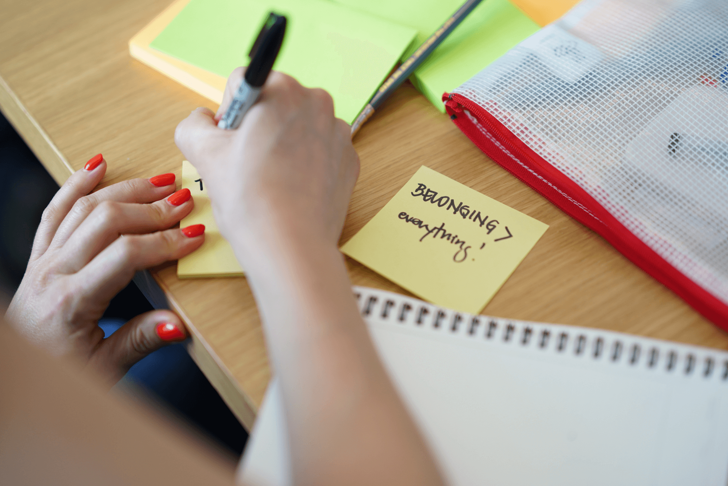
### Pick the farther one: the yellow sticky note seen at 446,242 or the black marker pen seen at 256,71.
the yellow sticky note

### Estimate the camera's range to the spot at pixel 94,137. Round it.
roughly 36 cm

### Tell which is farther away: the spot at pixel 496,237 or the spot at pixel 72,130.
the spot at pixel 72,130

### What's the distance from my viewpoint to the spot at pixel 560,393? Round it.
roughly 24 cm

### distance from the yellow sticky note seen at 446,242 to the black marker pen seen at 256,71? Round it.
roughly 13 cm

